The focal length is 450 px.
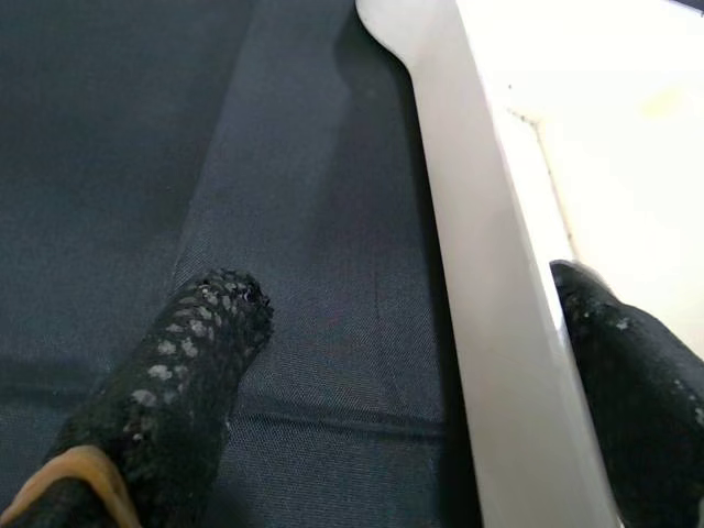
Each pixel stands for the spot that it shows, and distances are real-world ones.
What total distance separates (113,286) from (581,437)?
10.5 cm

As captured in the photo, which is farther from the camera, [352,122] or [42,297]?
[352,122]

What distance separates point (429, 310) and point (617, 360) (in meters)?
0.06

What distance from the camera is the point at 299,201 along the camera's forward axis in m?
0.14

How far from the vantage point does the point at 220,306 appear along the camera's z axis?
2.98 inches

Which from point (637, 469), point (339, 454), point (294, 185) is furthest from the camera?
point (294, 185)

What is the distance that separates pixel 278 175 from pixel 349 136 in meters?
0.04

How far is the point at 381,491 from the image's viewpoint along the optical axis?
97mm

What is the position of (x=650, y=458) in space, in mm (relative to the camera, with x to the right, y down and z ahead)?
(41, 27, 60)

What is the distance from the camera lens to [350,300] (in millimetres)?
122

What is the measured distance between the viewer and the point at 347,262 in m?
0.13

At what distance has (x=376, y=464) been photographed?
100 millimetres

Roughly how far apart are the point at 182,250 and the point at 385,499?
7.9 cm

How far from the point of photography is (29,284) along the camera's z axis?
0.340 feet

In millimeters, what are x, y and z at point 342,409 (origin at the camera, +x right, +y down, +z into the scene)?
(-2, 36, 103)

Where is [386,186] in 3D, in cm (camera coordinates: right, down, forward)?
(1.2, -2.5, 15.3)

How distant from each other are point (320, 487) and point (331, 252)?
62 millimetres

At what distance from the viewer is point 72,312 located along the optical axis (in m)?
0.10

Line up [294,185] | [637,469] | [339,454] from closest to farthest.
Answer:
[637,469], [339,454], [294,185]

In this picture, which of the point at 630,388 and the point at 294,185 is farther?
the point at 294,185

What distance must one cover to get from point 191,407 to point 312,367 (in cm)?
5.0

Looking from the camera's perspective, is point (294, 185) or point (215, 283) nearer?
point (215, 283)

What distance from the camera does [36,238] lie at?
0.362 feet
